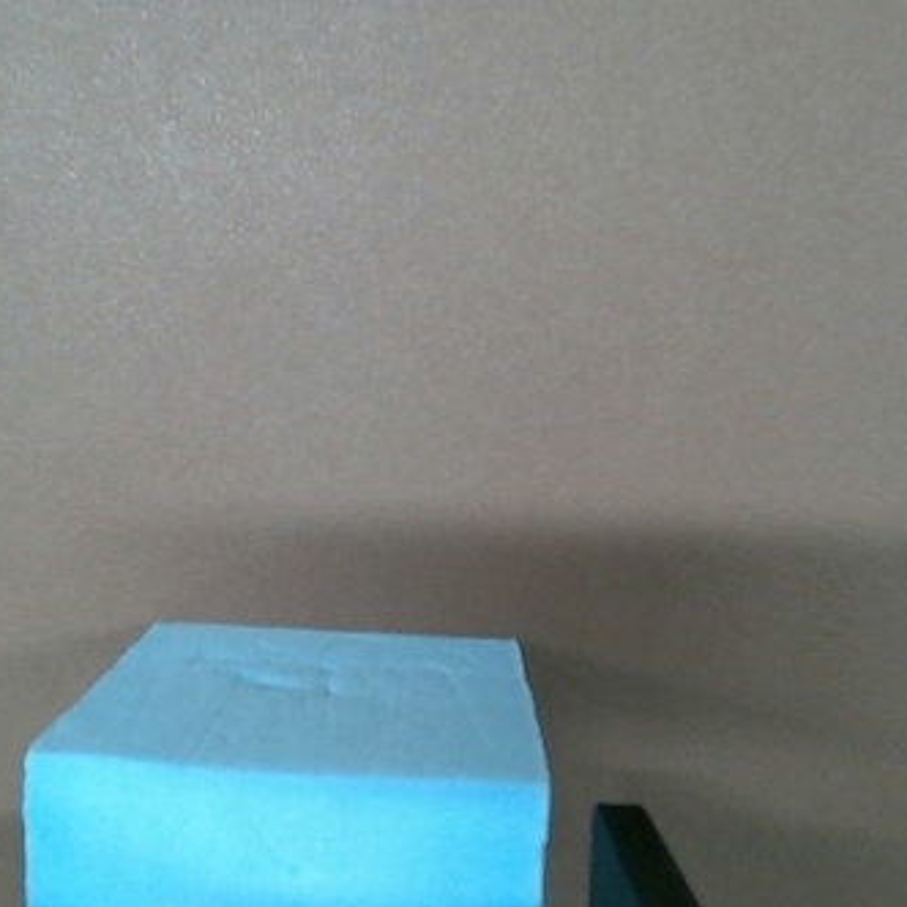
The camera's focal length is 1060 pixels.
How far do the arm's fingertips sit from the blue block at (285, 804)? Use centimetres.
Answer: 4.8cm.
